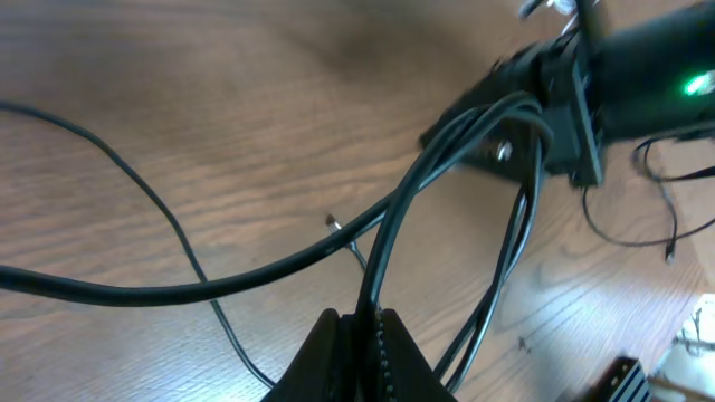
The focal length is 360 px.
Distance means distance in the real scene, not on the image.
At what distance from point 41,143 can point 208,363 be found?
0.202 m

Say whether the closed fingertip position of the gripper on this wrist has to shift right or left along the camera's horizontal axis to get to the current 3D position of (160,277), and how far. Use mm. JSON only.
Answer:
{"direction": "left", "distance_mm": 153}

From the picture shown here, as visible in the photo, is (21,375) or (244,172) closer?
(21,375)

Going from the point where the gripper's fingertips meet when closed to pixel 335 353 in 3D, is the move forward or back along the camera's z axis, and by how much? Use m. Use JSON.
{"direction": "back", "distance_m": 0.021}

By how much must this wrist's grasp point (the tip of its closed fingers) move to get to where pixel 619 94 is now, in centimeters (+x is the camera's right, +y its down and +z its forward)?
(12.6, -8.5, 7.8)

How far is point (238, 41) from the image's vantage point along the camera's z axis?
336mm

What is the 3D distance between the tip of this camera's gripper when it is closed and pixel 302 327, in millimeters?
248

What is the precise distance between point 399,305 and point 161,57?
318mm

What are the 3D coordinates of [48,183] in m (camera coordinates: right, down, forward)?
(-0.220, -0.013, 0.253)

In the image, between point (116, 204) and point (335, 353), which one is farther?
point (116, 204)

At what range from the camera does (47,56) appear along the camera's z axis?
26.4 centimetres

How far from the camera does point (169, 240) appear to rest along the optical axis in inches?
11.18

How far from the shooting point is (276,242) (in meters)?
0.325

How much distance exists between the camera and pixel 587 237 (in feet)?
1.828

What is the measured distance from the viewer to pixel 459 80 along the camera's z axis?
1.551 feet

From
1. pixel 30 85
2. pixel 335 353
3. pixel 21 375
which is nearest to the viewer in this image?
pixel 335 353

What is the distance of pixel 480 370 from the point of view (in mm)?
416

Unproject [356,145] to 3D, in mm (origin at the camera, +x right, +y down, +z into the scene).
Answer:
(-3, -58, 381)

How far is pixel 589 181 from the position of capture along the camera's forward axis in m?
0.183

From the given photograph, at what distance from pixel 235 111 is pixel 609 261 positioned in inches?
23.54

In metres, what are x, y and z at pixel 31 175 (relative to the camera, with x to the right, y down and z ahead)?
(-0.228, -0.018, 0.249)

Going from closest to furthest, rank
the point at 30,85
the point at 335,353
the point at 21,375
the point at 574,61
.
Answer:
the point at 335,353, the point at 574,61, the point at 21,375, the point at 30,85

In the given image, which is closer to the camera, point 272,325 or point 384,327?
point 384,327

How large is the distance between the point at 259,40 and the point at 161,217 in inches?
7.41

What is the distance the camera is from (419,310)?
1.272 ft

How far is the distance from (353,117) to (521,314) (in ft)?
1.068

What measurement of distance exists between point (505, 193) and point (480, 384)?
23.7cm
